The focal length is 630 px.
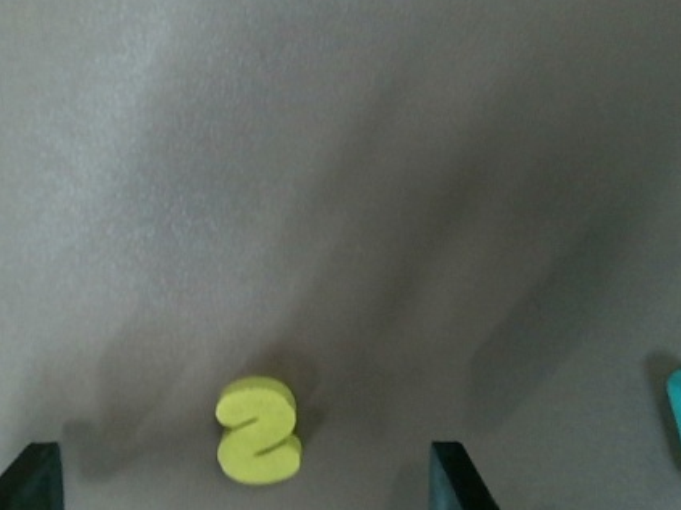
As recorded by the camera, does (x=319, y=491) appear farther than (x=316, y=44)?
Yes

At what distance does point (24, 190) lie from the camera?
0.465 feet

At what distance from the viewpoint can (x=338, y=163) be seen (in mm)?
147

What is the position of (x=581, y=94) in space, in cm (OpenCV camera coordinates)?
(5.6, -3.8, 14.8)

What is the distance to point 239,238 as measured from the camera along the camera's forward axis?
14.8 cm

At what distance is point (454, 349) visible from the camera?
158mm

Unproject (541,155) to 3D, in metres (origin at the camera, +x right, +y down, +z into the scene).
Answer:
(0.047, -0.024, 0.150)

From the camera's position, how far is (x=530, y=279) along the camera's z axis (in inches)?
6.14

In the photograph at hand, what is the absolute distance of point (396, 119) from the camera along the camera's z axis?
146mm

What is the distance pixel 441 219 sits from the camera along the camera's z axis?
0.15 meters

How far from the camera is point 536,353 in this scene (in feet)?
0.52

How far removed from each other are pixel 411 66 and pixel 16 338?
0.12 metres

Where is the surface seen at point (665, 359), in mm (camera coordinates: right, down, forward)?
(80, 26, 163)

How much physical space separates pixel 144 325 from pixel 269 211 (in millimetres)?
42

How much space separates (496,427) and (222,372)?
7.0 centimetres

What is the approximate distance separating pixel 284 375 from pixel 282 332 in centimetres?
1.1

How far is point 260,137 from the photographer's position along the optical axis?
144mm

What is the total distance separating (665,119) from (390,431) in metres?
0.10

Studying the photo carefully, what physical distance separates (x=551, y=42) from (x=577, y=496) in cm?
11.4
